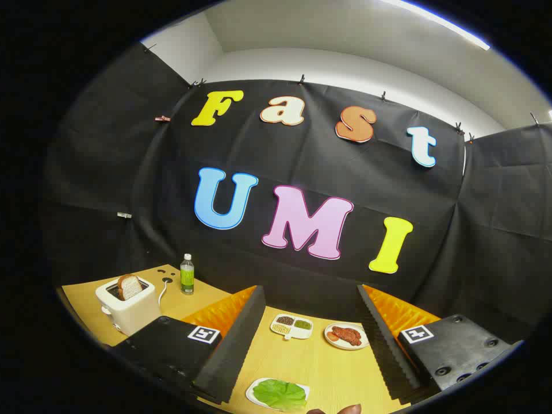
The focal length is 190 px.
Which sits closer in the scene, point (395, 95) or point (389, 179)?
point (389, 179)

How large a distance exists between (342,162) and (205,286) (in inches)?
37.45

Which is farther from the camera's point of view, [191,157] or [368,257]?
[191,157]

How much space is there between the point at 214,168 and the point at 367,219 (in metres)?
0.80

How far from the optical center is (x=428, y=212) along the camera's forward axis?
0.69 m

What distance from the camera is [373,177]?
76.1 cm

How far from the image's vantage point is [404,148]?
2.421 feet

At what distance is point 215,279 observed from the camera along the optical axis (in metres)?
0.88

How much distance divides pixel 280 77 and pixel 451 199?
132.7 cm

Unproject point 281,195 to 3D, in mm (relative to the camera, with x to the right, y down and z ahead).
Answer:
(23, -57, 832)

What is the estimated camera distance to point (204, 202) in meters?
0.92

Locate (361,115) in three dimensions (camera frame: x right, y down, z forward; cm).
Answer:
(41.6, -55.6, 80.0)

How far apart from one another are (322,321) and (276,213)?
595mm

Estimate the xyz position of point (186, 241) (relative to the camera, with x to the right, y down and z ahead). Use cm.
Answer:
(-49.5, 20.5, 93.1)

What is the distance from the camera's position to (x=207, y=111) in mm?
995

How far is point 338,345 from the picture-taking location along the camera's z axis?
18.14 inches

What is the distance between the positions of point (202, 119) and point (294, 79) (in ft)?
2.11

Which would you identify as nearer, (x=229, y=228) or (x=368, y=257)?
(x=368, y=257)

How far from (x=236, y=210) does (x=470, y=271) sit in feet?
4.01

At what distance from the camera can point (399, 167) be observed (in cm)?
73.6

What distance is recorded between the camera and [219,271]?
877 millimetres
